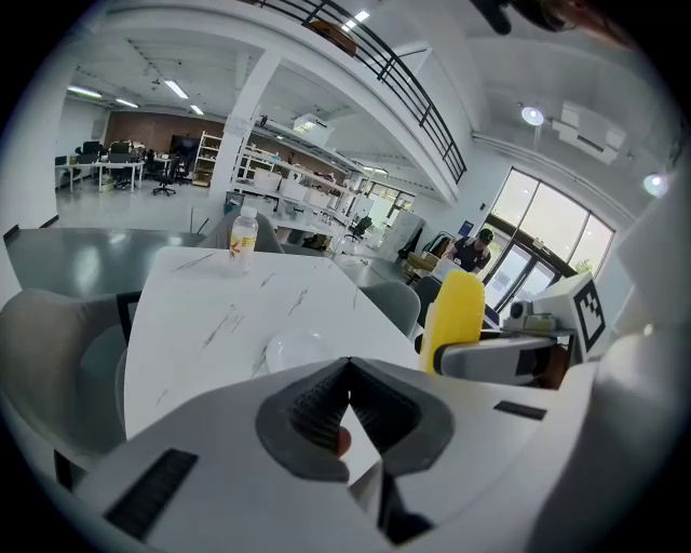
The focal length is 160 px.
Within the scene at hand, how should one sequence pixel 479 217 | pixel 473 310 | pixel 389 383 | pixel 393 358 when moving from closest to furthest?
pixel 389 383 → pixel 473 310 → pixel 393 358 → pixel 479 217

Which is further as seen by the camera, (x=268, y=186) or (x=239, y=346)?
(x=268, y=186)

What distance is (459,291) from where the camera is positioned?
0.388 ft

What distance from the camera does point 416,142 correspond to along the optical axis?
2379 mm

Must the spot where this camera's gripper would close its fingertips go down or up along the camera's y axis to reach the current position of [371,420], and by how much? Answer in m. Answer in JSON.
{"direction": "down", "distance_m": 0.030}

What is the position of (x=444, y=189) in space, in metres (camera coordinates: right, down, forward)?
(2.597, -2.316, 3.617)

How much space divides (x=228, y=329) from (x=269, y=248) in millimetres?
652

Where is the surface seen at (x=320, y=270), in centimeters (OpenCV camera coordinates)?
(-10.7, -2.8, 67.7)

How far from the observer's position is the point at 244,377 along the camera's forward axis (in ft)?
0.753

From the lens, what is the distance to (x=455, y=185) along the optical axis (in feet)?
12.237

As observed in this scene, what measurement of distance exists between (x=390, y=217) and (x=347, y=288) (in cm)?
544.5

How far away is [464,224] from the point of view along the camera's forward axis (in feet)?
13.152

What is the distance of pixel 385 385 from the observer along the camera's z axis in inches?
2.74

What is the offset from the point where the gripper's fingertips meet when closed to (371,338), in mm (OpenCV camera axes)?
(69, 128, 350)

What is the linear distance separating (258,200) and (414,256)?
3.290 metres

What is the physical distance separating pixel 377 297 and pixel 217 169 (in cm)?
212.7

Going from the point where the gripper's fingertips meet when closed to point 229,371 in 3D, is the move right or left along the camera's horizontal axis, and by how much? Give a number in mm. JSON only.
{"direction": "left", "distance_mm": 209}

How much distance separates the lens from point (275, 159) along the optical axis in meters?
1.681

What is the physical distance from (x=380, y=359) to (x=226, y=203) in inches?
84.02

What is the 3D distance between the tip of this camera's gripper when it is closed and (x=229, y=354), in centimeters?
27.7

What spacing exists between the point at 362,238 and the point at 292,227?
11.984 feet

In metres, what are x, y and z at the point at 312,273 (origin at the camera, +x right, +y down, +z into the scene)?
(-0.129, -0.013, 0.628)

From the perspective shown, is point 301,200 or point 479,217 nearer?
point 301,200

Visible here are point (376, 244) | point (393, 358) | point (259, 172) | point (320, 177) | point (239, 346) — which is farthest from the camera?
point (376, 244)

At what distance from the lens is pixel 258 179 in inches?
69.21

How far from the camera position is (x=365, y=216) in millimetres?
5488

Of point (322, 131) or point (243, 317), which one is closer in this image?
point (243, 317)
